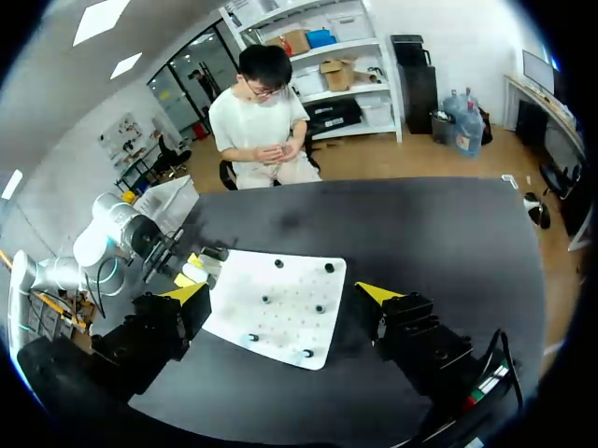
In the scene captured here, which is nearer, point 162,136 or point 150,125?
point 162,136

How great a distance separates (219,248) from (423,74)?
1.981 meters

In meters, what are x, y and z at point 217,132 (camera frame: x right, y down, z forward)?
(-0.359, -0.435, 0.892)

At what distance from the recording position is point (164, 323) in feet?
0.201

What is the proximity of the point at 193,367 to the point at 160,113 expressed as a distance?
17.934 ft

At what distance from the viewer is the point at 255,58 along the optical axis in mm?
540

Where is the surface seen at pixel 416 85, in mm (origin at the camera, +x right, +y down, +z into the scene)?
(1142, -1184, 1187)

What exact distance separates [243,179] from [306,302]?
2.921ft

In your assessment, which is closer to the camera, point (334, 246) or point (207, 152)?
point (334, 246)

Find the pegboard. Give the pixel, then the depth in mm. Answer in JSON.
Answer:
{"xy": [281, 308], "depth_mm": 257}

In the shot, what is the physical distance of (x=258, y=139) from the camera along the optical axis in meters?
0.941

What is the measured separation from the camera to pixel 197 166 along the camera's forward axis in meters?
2.964

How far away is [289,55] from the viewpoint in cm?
121.8

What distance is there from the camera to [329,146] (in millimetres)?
1917

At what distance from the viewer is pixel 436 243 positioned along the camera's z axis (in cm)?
22.9

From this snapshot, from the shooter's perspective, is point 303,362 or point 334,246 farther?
point 334,246

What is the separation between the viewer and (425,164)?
1272mm

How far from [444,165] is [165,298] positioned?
1781 millimetres
